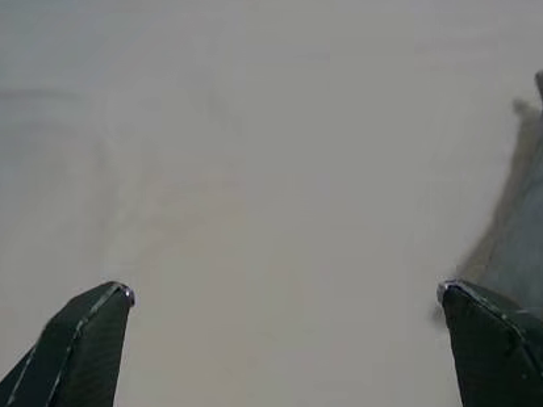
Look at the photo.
viewer distance to the spot at pixel (247, 133) - 548 mm
distance camera to the spot at pixel (57, 336) - 79 mm
proximity winner the spot at pixel (222, 163) vs the spot at pixel (431, 259) - the spot at pixel (431, 259)
